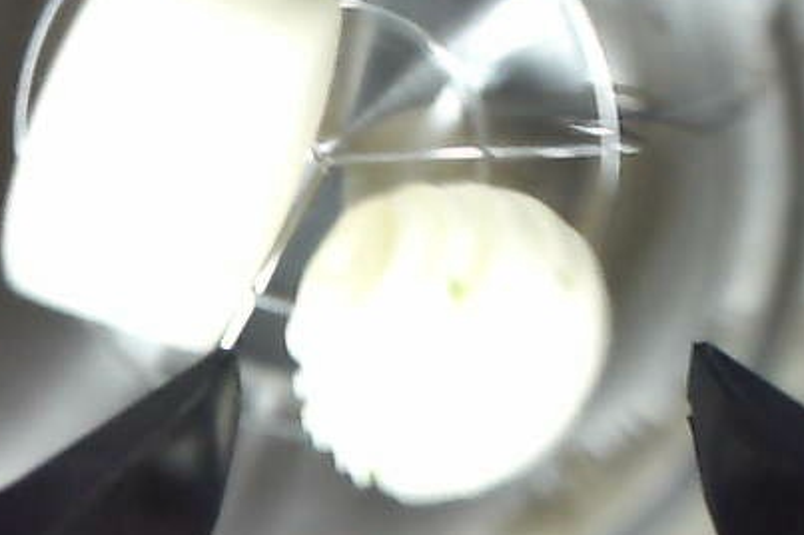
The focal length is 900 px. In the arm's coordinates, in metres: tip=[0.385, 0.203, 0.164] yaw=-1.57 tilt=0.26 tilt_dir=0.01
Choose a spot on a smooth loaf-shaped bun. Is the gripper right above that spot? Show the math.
Smooth loaf-shaped bun: at (168, 164)
Going straight down, the gripper lands at: (468, 345)
Gap right in the picture ≈ -0.044 m
Gap up in the picture ≈ 0.028 m
Picture right, in the arm's axes = (cos(yaw), sin(yaw)) = (cos(-1.57), sin(-1.57)) = (0.001, -1.000)
Picture up, in the arm's axes = (-sin(yaw), cos(yaw)) = (1.000, 0.001)
Move = gap right · picture right + gap up · picture up = -0.044 · (0.001, -1.000) + 0.028 · (1.000, 0.001) = (0.028, 0.044) m
Target = tip + move = (0.385, 0.203) + (0.028, 0.044) = (0.413, 0.247) m
Distance to move = √(0.028² + 0.044²) = 0.052 m
Lined up (within 0.02 m)? 0.052 ≥ 0.02, so no
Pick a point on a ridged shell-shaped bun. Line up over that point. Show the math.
Ridged shell-shaped bun: at (451, 340)
Going straight down, the gripper lands at: (468, 345)
Gap right in the picture ≈ -0.002 m
Gap up in the picture ≈ 0.001 m
Picture right, in the arm's axes = (cos(yaw), sin(yaw)) = (cos(-1.57), sin(-1.57)) = (0.001, -1.000)
Picture up, in the arm's axes = (-sin(yaw), cos(yaw)) = (1.000, 0.001)
Move = gap right · picture right + gap up · picture up = -0.002 · (0.001, -1.000) + 0.001 · (1.000, 0.001) = (0.001, 0.002) m
Target = tip + move = (0.385, 0.203) + (0.001, 0.002) = (0.386, 0.205) m
Distance to move = √(0.001² + 0.002²) = 0.002 m
Lined up before the move (within 0.02 m)? 0.002 < 0.02, so yes
